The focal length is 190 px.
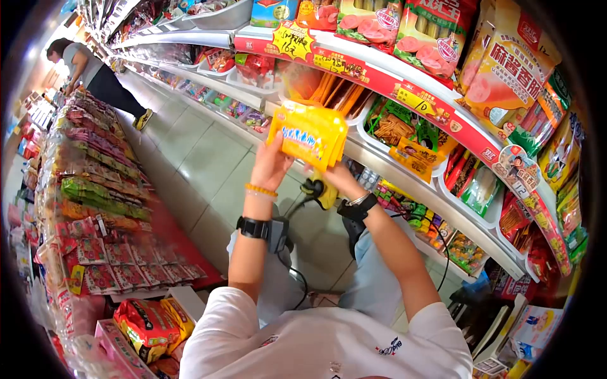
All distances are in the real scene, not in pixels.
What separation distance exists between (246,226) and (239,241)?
3.6 cm

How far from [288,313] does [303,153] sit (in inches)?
14.65

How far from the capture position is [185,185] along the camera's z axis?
1.061 m

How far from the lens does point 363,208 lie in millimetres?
363

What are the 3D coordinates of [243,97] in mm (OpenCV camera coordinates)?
(-196, -317, 630)

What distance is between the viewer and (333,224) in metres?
0.874

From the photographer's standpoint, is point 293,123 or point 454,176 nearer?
point 293,123

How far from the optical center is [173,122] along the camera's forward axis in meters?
1.232

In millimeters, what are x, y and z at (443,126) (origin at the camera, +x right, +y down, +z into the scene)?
(223, -90, 226)

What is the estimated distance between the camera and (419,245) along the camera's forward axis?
0.682 metres

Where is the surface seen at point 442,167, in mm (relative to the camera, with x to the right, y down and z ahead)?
(341, -41, 363)

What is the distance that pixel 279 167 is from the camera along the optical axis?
388 millimetres

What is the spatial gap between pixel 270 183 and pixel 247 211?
6.9 centimetres

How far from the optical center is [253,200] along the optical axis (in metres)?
0.352

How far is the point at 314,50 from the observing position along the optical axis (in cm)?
27.2

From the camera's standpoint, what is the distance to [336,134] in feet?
0.968

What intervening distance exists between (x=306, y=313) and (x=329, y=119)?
416 millimetres

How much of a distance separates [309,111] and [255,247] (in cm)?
26.9

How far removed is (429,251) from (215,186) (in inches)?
46.14
